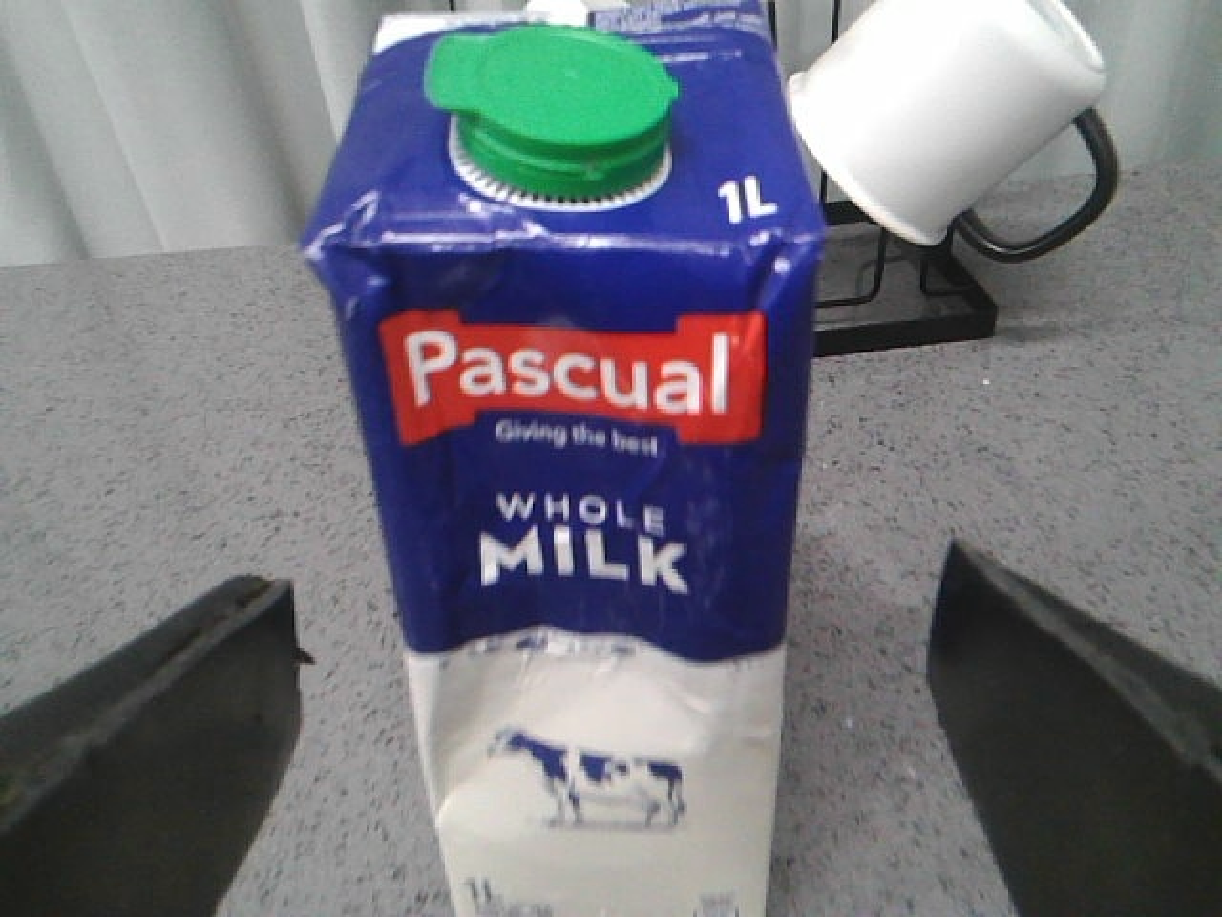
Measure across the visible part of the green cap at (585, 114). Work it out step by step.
Real span ≈ 3.3 cm
Opposite edges: (428, 101), (671, 122)
Span in pixels = sqrt((671 - 428)^2 + (122 - 101)^2) = 244 px
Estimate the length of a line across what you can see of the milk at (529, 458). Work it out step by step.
Real span ≈ 6.6 cm
Opposite edges: (369, 458), (800, 458)
Span in pixels = 800 - 369 = 431 px
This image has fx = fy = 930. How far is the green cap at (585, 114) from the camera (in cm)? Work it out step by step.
Depth = focal length * real span / span in pixels = 930 * 3.3 / 244 = 12.6 cm
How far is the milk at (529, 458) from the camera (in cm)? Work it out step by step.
Depth = focal length * real span / span in pixels = 930 * 6.6 / 431 = 14.2 cm
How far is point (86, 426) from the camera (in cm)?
43.1
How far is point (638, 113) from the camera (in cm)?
12.4
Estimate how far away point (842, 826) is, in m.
0.253
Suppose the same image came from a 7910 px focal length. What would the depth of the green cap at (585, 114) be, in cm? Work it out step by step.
Depth = focal length * real span / span in pixels = 7910 * 3.3 / 244 = 107.0 cm
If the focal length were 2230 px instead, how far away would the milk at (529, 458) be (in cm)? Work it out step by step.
Depth = focal length * real span / span in pixels = 2230 * 6.6 / 431 = 34.1 cm
